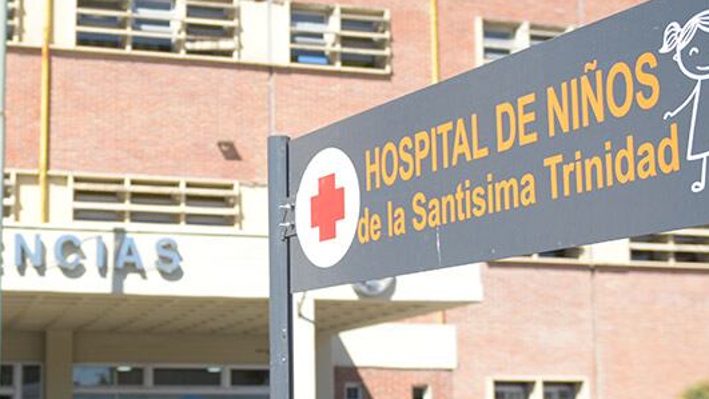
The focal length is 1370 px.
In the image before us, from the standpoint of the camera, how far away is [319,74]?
90.7 feet

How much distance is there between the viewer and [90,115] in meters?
25.8

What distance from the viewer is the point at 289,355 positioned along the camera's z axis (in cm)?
528

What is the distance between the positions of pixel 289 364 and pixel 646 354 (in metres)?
24.8

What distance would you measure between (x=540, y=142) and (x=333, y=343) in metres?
22.2

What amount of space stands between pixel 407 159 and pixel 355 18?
23492 millimetres

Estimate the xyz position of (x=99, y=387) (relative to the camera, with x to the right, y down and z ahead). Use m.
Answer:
(-4.41, 3.26, 23.65)

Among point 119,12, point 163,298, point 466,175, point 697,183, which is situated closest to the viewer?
point 697,183

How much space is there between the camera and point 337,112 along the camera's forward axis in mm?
27598

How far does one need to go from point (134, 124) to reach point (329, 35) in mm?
4571

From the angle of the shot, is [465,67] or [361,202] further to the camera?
[465,67]

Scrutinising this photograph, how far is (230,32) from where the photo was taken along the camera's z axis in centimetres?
2718

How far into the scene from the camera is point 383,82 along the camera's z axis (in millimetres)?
28129

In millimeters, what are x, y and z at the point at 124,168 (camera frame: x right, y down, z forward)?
(-4337, -580, 25796)

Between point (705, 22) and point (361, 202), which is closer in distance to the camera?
point (705, 22)

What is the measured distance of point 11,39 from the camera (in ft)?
83.5

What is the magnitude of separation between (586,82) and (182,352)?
67.0 ft

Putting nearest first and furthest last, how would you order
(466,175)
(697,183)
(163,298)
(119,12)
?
(697,183), (466,175), (163,298), (119,12)

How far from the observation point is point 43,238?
18076 millimetres

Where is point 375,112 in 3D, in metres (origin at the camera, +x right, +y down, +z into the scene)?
(0.08, -0.33, 5.18)

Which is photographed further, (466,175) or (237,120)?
(237,120)

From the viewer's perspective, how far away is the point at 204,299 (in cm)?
1900

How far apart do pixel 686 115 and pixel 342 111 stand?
77.9 ft
